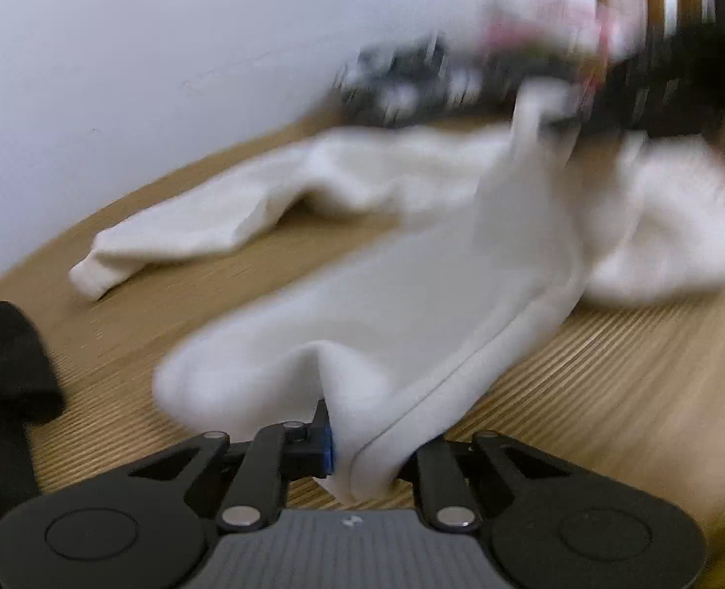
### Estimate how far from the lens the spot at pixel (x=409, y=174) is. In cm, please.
I'd estimate 43.1 centimetres.

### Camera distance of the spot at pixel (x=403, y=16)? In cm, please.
66.0 centimetres, roughly.

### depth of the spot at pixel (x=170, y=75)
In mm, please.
It's roughly 534 millimetres from the lens.

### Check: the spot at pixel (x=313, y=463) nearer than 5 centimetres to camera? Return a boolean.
False

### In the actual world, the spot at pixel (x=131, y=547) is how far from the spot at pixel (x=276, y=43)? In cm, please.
It comes to 80.8 centimetres.

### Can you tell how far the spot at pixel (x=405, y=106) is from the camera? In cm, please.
The camera is 60.3 centimetres from the spot at pixel (x=405, y=106).

